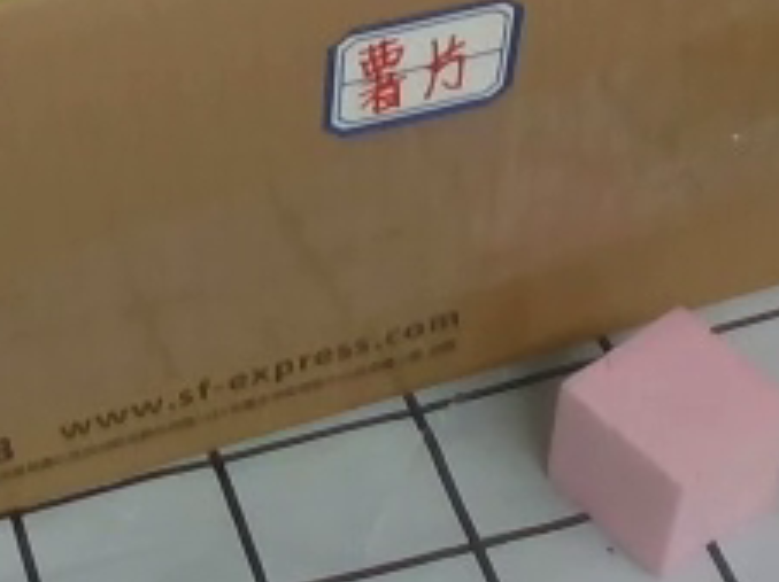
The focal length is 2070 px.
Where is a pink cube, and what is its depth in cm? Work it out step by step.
Position in the image: (673, 439)
Endpoints: (592, 518), (748, 362)
Size in the image = √((748 − 592)² + (518 − 362)²) = 221 px
True size ≈ 4.6 cm
Depth = focal length × true size ÷ size in the image = 2070 × 4.6 ÷ 221 = 43.1 cm
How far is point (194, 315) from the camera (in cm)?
42.9
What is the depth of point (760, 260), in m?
0.477
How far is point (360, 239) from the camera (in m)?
0.424
